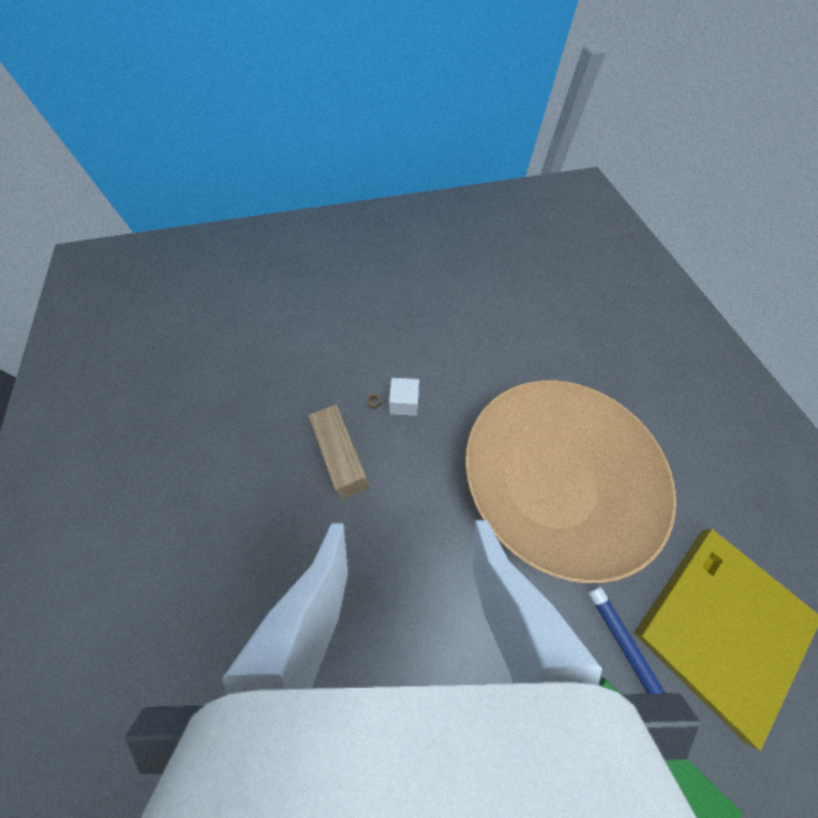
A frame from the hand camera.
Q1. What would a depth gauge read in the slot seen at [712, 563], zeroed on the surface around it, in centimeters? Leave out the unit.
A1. 1

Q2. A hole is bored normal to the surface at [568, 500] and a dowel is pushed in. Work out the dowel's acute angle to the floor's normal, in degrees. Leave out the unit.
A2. 0

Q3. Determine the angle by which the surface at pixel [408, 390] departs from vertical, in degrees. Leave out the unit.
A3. 90

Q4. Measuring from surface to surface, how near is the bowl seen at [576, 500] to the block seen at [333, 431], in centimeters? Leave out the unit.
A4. 8

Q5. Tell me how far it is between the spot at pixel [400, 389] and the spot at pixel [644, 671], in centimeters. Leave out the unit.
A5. 26

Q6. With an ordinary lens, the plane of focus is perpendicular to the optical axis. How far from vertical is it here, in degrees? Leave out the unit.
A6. 64

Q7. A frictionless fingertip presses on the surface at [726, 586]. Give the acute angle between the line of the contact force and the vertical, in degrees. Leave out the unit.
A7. 0

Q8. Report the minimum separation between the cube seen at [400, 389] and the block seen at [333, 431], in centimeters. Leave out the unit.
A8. 4

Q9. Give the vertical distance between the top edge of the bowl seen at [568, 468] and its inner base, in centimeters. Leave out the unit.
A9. 3

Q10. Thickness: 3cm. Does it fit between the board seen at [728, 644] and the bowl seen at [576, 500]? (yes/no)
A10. Yes.

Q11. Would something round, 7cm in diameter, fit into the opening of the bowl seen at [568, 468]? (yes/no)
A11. Yes.

